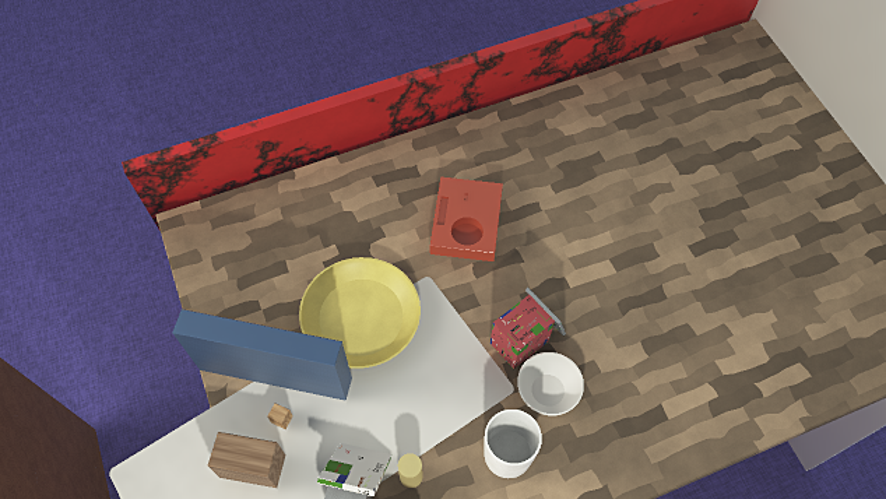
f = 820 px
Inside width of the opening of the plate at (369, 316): 16.4 centimeters
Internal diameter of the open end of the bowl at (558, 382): 8.4 centimeters
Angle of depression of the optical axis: 62°
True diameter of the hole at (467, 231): 4.8 centimeters
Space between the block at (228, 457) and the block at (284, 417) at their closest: 3.3 centimeters
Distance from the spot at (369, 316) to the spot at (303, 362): 18.0 centimeters
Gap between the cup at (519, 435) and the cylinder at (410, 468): 8.1 centimeters
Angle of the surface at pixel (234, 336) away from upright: 89°
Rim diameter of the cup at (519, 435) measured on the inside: 6.5 centimeters
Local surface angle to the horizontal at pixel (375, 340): 0°
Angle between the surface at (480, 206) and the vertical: 90°
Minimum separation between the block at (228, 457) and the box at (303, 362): 8.8 centimeters
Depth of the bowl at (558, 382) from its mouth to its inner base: 2.9 centimeters
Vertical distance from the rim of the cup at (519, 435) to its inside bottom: 7.6 centimeters
